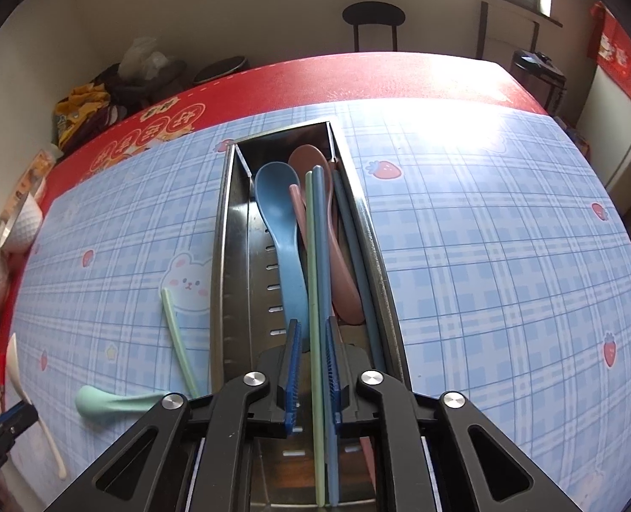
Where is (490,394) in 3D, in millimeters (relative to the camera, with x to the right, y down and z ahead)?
(109, 84, 120)

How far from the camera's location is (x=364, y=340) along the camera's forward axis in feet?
0.493

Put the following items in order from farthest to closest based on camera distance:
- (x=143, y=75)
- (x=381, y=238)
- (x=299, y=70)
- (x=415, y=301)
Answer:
(x=143, y=75) → (x=299, y=70) → (x=381, y=238) → (x=415, y=301)

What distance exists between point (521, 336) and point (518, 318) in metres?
0.013

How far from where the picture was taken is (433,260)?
16.9cm

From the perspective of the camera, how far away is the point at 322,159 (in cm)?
19.3

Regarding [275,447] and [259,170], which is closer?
[275,447]

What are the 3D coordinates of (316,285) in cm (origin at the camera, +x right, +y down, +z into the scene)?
(0.0, 1.5, 13.4)

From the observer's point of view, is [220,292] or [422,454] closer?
[422,454]

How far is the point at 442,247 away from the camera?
0.565ft

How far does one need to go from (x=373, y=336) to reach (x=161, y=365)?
0.507ft

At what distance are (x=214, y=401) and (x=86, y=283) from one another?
276 millimetres

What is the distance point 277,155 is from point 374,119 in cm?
12.1

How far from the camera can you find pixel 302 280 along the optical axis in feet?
0.515

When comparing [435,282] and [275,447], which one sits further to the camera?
[435,282]

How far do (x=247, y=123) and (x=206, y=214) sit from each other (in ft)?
0.474

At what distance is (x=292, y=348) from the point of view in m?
0.093

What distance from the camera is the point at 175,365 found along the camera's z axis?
0.160m

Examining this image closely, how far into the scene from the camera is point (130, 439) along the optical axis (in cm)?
4.1

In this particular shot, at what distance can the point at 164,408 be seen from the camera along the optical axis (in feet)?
0.178

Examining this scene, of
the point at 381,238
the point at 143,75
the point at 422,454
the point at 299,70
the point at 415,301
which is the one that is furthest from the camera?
the point at 143,75

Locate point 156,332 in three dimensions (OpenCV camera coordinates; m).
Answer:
(-0.126, 0.060, 0.175)

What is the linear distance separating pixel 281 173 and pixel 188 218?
100 mm
